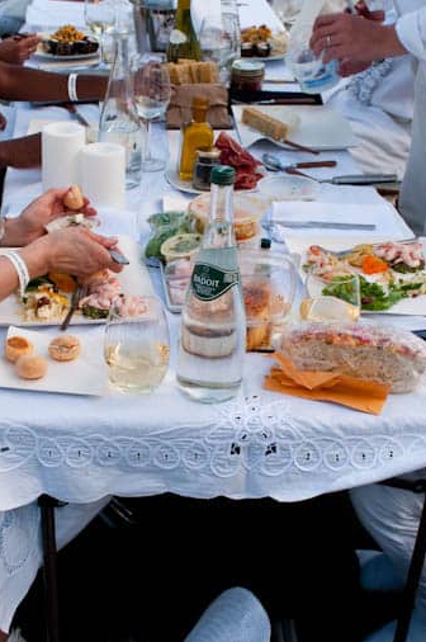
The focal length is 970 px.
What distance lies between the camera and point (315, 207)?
2192 millimetres

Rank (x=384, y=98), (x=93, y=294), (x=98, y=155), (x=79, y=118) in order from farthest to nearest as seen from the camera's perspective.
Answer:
(x=384, y=98) > (x=79, y=118) > (x=98, y=155) > (x=93, y=294)

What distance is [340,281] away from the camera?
176 cm

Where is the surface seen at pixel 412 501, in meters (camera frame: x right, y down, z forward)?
(0.38, 0.35, 1.87)

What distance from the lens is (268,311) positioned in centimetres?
168

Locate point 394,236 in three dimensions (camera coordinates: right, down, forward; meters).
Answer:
(0.39, -0.18, 2.08)

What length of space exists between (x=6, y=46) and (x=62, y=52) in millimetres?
203

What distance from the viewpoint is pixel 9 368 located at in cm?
157

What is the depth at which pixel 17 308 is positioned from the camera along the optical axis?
5.71 ft

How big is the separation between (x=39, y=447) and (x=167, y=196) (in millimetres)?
905

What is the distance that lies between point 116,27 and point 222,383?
2378mm

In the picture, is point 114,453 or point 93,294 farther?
point 93,294

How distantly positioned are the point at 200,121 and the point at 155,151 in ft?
0.47

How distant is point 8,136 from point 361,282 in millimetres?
1642

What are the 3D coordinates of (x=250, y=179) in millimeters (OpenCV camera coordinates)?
(89, -336, 2287)

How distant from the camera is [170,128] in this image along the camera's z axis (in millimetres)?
2709

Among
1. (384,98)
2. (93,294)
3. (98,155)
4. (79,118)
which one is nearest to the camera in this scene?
(93,294)

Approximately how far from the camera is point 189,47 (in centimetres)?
312

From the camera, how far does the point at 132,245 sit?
6.53 ft

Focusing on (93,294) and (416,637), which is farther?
(416,637)

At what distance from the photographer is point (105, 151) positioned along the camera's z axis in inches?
83.6

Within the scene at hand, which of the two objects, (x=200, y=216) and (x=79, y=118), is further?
(x=79, y=118)

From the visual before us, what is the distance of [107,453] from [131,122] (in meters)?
1.10
